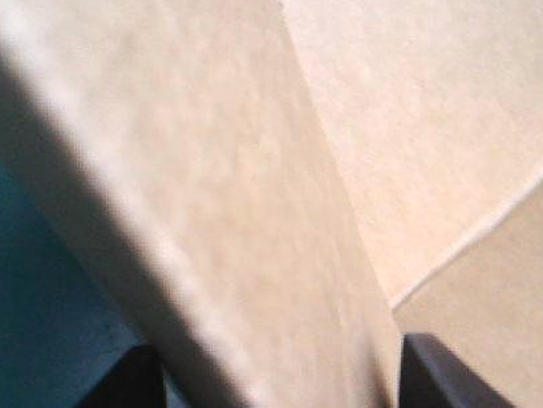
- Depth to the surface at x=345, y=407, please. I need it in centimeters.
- 10.1 centimeters
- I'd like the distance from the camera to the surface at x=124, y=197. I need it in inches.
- 2.4 inches
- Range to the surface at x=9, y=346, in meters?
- 0.239 meters
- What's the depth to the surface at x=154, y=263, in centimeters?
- 6.4 centimeters
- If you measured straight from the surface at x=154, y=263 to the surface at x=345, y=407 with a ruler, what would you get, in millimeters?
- 51 millimeters
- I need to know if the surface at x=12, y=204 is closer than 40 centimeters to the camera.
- yes
